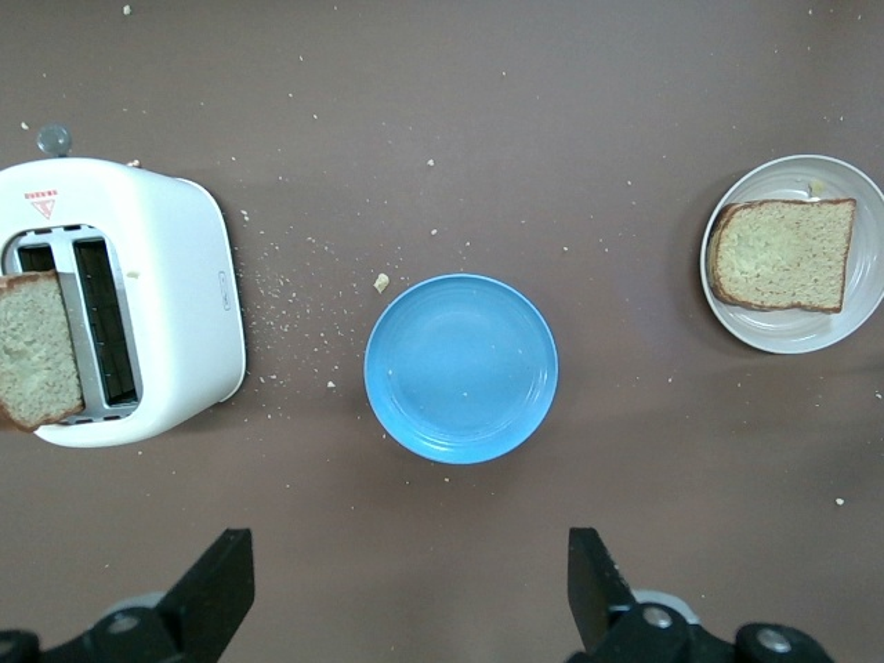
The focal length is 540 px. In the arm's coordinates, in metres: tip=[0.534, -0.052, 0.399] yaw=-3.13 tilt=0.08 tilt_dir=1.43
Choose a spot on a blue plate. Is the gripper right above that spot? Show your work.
Blue plate: pixel (462, 362)
Going straight down, the gripper lands at: (441, 333)
Offset right in the picture ≈ 0.021 m
Offset up in the picture ≈ -0.031 m
Picture right, in the arm's axes = (cos(yaw), sin(yaw)) = (cos(-3.13), sin(-3.13)) = (-1.000, -0.012)
Picture up, in the arm's axes = (-sin(yaw), cos(yaw)) = (0.012, -1.000)
Move = offset right × picture right + offset up × picture up = 0.021 × (-1.000, -0.012) + (-0.031) × (0.012, -1.000) = (-0.021, 0.031) m
New position = tip + move = (0.534, -0.052) + (-0.021, 0.031) = (0.513, -0.021) m
Length of the move = √((-0.021)² + 0.031²) = 0.037 m
Lined up (within 0.02 m)? 0.037 ≥ 0.02, so no
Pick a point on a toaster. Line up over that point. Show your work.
Toaster: pixel (133, 238)
Going straight down, the gripper lands at: (441, 333)
Offset right in the picture ≈ -0.222 m
Offset up in the picture ≈ 0.102 m
Picture right, in the arm's axes = (cos(yaw), sin(yaw)) = (cos(-3.13), sin(-3.13)) = (-1.000, -0.012)
Picture up, in the arm's axes = (-sin(yaw), cos(yaw)) = (0.012, -1.000)
Move = offset right × picture right + offset up × picture up = -0.222 × (-1.000, -0.012) + 0.102 × (0.012, -1.000) = (0.223, -0.099) m
New position = tip + move = (0.534, -0.052) + (0.223, -0.099) = (0.757, -0.151) m
Length of the move = √(0.223² + (-0.099)²) = 0.244 m
Lined up before the move (within 0.02 m)? 0.244 ≥ 0.02, so no
